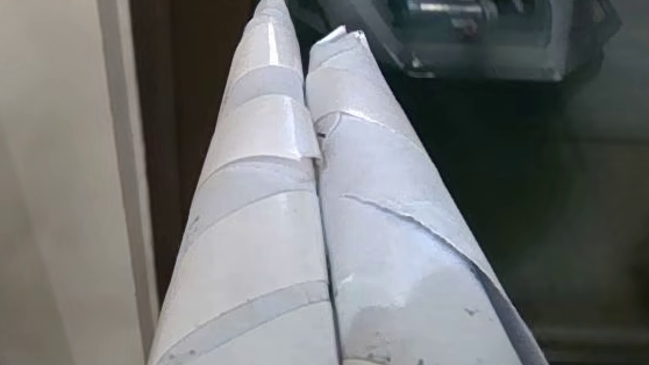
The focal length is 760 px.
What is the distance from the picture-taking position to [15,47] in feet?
1.738

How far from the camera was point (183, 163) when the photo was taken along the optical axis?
74.0 centimetres

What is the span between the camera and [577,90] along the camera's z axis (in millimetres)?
756

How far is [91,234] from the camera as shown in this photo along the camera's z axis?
68.6 centimetres

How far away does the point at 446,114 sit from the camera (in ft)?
2.506

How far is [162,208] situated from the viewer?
0.788 metres

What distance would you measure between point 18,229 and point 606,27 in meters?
0.565

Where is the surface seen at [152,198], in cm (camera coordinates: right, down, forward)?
(-17.9, 1.7, 77.6)

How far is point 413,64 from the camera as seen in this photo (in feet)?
2.331

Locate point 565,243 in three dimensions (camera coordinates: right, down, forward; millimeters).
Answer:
(278, 70, 933)

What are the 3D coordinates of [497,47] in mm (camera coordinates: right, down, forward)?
(156, -125, 708)

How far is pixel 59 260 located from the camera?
712 mm

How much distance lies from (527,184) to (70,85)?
1.668 feet

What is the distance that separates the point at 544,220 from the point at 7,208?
58.2cm

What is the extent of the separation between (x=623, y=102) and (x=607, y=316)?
15.09 inches

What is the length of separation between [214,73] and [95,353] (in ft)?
1.203

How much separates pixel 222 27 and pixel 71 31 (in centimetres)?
14.3

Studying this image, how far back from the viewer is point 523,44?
2.327 feet
